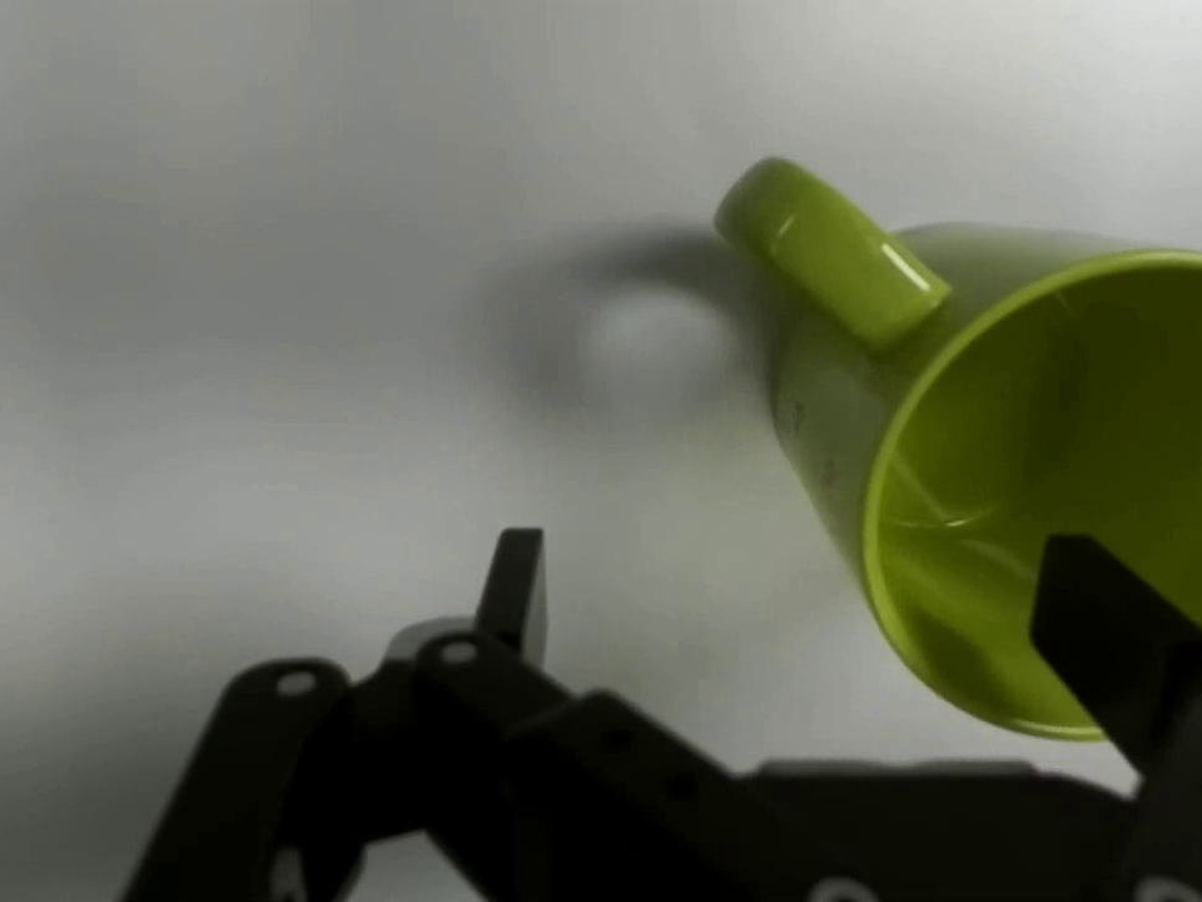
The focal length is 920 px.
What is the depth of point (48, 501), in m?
0.24
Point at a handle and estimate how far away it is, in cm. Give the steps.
Position in the image: (832, 252)
Edge pixels: (738, 180), (921, 322)
Span in pixels = sqrt((921 - 738)^2 + (322 - 180)^2) = 232 px
Physical span: about 4.5 cm
Distance = focal length * physical span / span in pixels = 920 * 4.5 / 232 = 17.8 cm
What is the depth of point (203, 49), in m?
0.21
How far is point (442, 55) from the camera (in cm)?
21.0
